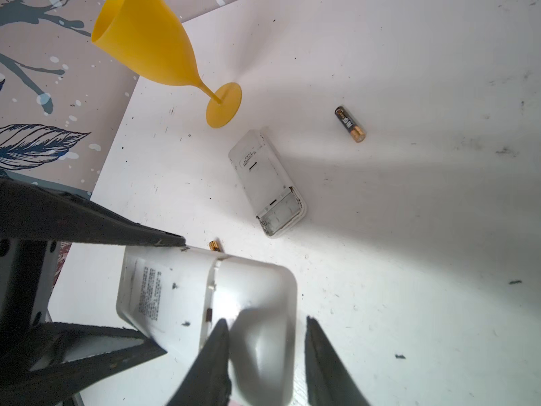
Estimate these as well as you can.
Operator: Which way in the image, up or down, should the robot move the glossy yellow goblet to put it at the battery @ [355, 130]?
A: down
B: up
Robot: A
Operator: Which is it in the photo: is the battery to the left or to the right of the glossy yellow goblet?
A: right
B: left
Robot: A
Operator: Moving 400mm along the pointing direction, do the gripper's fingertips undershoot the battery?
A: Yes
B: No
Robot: B
